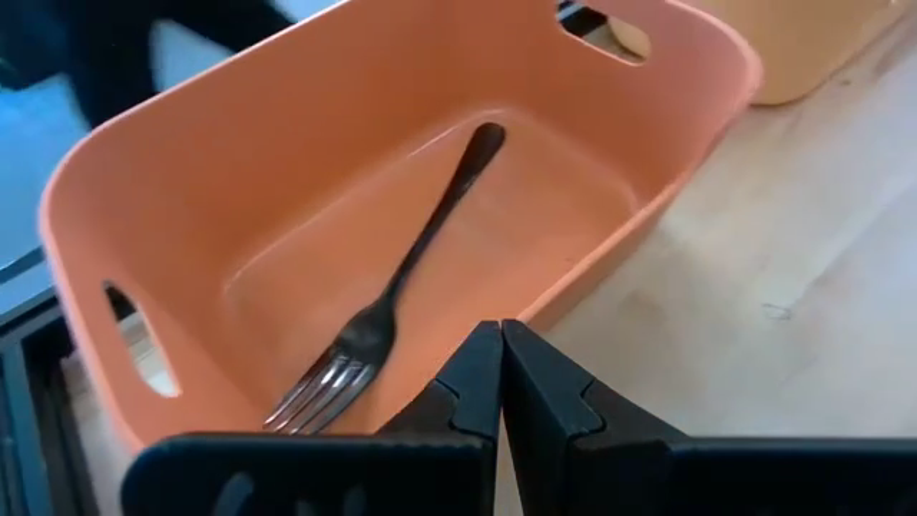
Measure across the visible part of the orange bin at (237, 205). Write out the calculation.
Physical size ≈ 21.1 cm
Opposite edges: (83, 358), (724, 25)
Size in pixels = √((724 - 83)² + (358 - 25)²) = 722 px
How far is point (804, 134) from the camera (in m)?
0.228
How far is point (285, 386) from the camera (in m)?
0.181
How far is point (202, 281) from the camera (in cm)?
19.6
